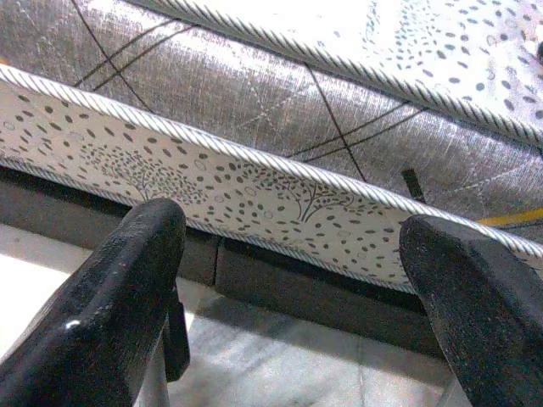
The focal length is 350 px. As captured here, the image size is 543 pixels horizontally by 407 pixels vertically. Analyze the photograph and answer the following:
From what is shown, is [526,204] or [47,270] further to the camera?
[47,270]

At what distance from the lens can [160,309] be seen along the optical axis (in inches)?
3.22

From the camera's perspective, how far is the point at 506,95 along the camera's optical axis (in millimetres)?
189

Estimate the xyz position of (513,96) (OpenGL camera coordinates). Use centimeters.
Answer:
(13.3, 6.0, -19.0)

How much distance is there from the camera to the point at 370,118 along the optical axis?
0.191m

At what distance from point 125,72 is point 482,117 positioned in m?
0.201

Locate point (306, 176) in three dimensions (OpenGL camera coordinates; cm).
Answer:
(2.0, 1.7, -21.4)

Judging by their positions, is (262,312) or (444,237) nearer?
(444,237)

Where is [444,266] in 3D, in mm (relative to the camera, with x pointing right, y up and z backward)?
(39, -14, -79)

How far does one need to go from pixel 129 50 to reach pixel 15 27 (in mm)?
68

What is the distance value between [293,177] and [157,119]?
0.304 feet

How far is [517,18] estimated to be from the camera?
0.227m

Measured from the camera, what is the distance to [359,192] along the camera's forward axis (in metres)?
0.214

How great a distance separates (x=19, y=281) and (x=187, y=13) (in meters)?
0.486

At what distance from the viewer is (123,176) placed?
28.7 centimetres

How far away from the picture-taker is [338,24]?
18.3cm

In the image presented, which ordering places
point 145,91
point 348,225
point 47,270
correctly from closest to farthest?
1. point 145,91
2. point 348,225
3. point 47,270

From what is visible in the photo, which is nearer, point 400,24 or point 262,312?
point 400,24

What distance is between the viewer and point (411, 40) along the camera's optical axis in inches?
7.50

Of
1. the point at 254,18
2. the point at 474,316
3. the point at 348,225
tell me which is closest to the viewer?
the point at 474,316

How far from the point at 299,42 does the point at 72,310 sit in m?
0.163

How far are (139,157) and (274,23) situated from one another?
0.457 ft

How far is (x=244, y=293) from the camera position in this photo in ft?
1.565
